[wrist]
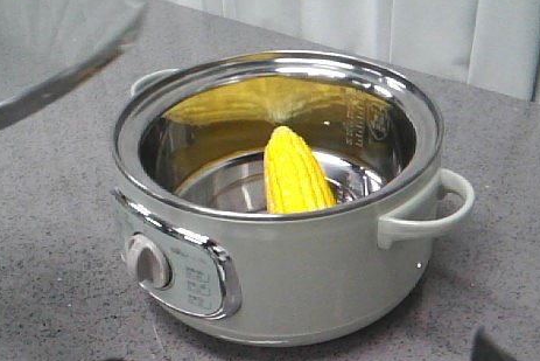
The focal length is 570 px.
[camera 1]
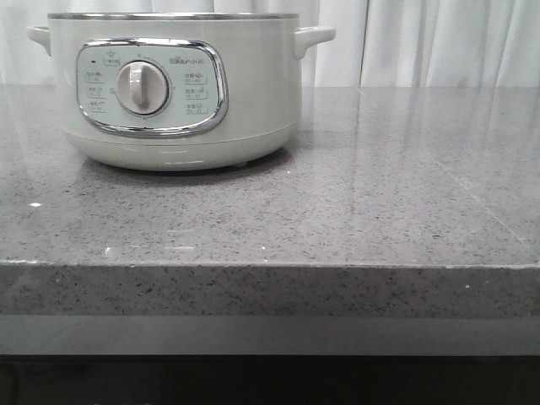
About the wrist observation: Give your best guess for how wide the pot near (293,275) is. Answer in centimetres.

22.7cm

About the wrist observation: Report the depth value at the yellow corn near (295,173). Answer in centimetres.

43.7cm

